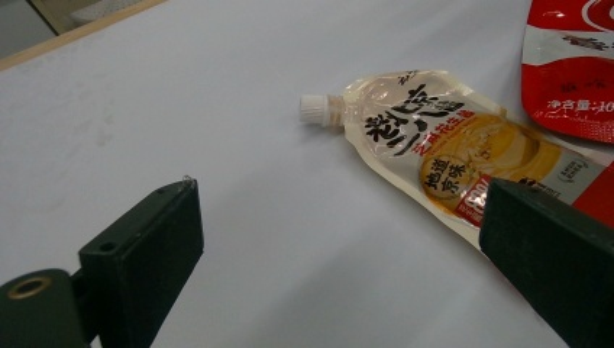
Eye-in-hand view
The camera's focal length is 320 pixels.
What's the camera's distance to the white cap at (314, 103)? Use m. 0.191 meters
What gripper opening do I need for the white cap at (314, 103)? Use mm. 17 millimeters
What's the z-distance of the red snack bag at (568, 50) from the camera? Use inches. 8.0 inches
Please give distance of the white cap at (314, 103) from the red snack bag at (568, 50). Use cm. 17.0 centimeters
